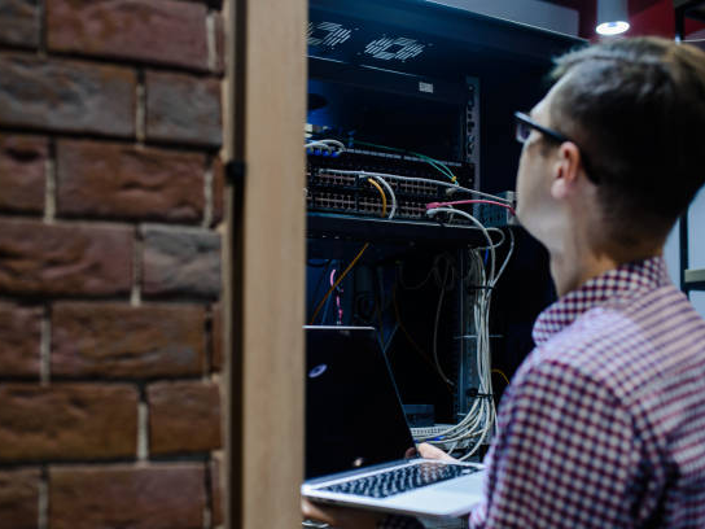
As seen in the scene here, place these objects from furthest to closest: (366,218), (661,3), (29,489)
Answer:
1. (661,3)
2. (366,218)
3. (29,489)

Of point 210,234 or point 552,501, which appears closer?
point 210,234

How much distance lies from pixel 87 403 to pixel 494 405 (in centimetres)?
143

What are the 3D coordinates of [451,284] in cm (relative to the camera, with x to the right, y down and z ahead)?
(28, 6, 186)

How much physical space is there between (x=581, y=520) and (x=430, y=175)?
119cm

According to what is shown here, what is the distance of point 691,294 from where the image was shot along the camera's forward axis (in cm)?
279

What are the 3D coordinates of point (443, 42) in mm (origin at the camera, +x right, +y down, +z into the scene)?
(227, -553, 1654)

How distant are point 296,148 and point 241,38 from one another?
0.35ft

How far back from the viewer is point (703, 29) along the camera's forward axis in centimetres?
304

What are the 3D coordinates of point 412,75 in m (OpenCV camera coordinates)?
(0.15, -0.48, 1.68)

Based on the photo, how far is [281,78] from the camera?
0.59m

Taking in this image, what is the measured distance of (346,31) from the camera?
1622 millimetres

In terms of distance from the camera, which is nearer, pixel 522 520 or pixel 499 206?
pixel 522 520

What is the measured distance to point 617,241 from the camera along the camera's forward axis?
82cm

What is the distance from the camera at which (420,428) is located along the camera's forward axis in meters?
1.71

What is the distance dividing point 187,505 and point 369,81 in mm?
1264

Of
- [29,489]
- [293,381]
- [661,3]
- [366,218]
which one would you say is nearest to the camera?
[29,489]

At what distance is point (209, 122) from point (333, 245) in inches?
45.0

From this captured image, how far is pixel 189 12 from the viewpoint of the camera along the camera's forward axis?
553mm

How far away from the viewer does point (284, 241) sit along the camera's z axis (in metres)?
0.58

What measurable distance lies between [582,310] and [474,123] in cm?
113

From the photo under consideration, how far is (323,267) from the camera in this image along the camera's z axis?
1979 mm

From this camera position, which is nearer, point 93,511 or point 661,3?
point 93,511
